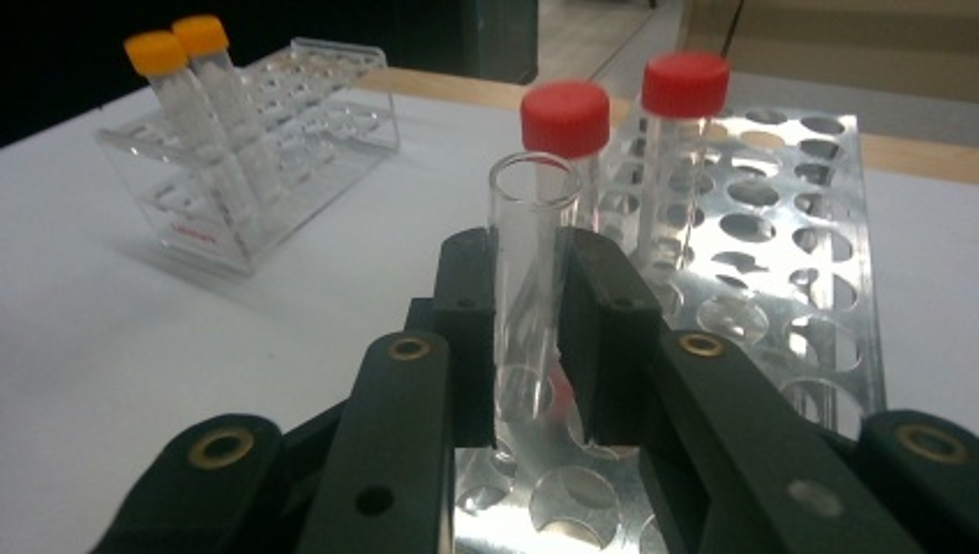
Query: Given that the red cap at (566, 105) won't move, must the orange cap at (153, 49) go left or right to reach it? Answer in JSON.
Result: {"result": "right"}
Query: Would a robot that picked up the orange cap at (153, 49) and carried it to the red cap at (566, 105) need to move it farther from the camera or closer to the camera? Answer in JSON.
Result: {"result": "closer"}
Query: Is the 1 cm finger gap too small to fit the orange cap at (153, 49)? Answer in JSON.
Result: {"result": true}
